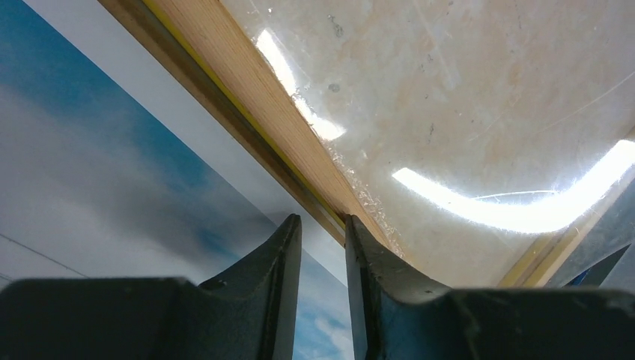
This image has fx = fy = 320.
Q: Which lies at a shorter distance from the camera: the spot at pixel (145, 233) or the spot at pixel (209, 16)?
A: spot at pixel (209, 16)
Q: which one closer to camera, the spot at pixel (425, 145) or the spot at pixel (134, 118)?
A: spot at pixel (134, 118)
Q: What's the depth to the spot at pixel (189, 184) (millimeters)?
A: 127
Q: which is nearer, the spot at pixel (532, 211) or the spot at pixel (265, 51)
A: spot at pixel (265, 51)
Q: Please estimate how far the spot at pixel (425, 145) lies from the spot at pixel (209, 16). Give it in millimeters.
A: 130
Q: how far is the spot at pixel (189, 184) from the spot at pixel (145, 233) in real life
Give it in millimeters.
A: 26
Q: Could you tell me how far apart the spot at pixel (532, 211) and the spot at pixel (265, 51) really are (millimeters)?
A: 251
